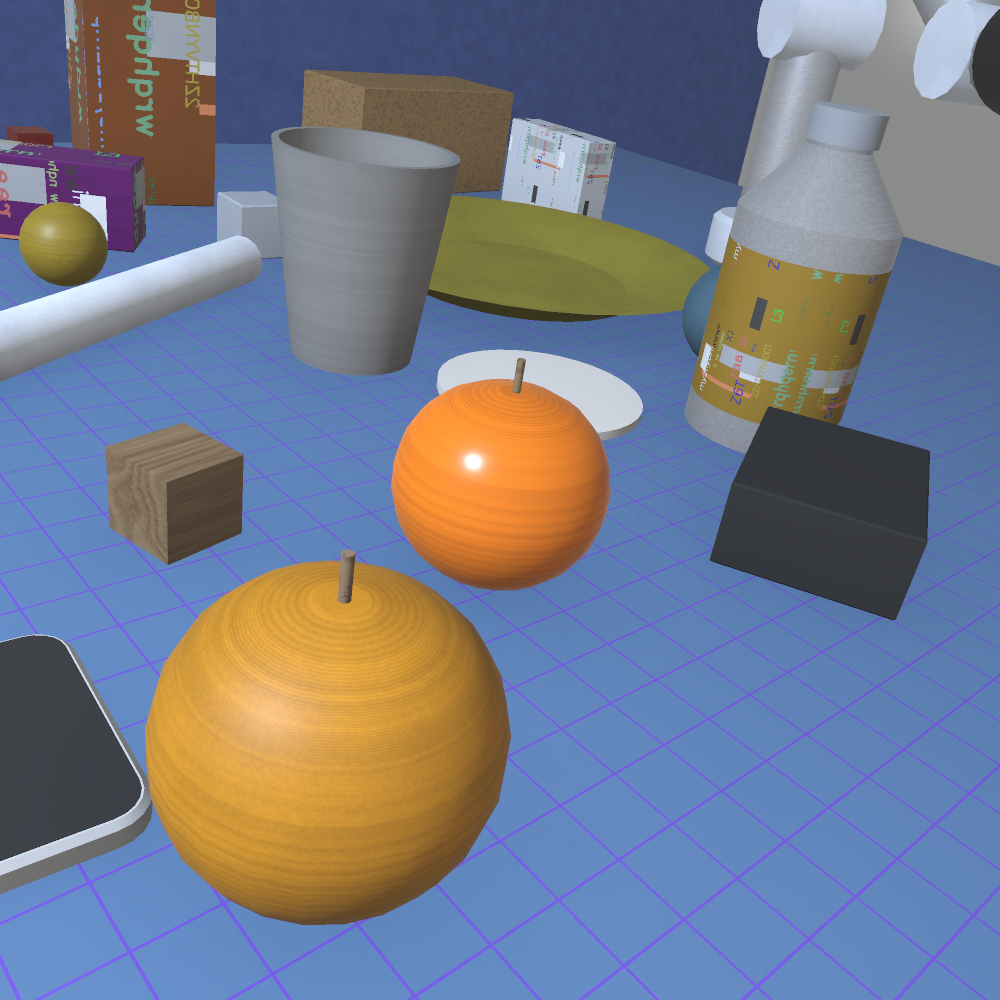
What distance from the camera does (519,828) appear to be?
22.7 cm

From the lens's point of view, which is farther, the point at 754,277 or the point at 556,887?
the point at 754,277

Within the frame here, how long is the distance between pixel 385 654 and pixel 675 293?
0.46 metres

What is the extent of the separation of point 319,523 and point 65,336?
0.505 feet

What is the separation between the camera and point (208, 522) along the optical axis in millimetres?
304

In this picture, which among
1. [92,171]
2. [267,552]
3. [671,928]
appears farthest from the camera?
[92,171]

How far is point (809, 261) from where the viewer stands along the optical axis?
39.1 centimetres

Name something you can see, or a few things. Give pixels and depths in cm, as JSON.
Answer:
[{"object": "block", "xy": [250, 220], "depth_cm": 56.1}, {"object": "box", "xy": [828, 512], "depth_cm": 32.3}]

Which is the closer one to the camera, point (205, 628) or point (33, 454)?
point (205, 628)

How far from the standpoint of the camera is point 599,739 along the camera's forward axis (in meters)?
0.26

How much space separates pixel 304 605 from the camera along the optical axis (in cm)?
18.0

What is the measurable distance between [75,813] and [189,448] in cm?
12.9

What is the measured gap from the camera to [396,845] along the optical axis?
6.66 inches

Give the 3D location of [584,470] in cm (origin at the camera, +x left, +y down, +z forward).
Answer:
(-2.4, -0.8, 28.4)

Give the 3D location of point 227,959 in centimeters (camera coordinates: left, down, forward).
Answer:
(5.2, 8.7, 18.8)

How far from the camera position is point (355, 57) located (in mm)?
3726

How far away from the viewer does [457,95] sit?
76.8cm

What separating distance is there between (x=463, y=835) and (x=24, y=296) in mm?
397
